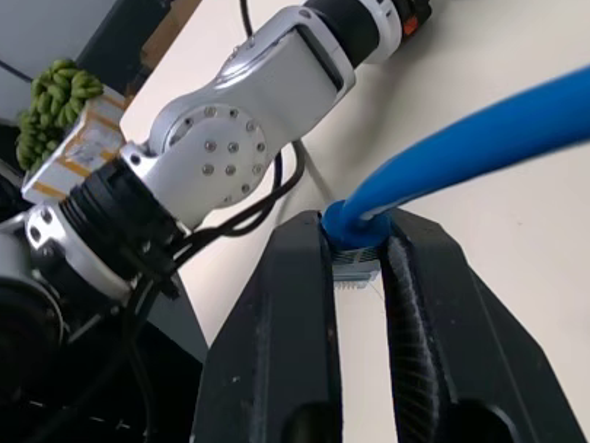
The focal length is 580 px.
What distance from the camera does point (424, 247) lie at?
0.261 ft

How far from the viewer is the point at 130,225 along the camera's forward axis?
28.5 centimetres

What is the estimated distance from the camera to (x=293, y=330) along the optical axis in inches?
2.63

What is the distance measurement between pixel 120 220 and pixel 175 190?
0.101 ft

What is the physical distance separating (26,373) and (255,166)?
0.154 metres

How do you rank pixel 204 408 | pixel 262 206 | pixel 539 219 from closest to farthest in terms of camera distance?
pixel 204 408, pixel 539 219, pixel 262 206

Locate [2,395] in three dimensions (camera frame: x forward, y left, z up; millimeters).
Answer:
(292, 146, -87)

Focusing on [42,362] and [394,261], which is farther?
[42,362]

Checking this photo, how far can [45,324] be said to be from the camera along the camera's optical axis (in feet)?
0.938

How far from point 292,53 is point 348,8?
0.044 m

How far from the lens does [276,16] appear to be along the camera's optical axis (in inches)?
11.89

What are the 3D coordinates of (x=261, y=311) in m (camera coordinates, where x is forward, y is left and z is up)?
(0.070, 0.004, -0.011)

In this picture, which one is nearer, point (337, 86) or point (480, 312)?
point (480, 312)

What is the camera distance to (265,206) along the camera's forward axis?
37.7 centimetres

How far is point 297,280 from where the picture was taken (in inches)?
2.92

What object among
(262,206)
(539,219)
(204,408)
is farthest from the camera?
(262,206)

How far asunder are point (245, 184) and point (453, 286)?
231 mm

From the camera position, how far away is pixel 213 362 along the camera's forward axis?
0.067 meters

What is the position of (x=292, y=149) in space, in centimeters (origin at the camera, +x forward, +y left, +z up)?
(40.5, 0.2, 5.1)

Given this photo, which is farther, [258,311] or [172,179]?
[172,179]

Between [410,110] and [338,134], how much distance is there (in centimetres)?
5.6

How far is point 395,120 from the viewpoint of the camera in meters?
0.339
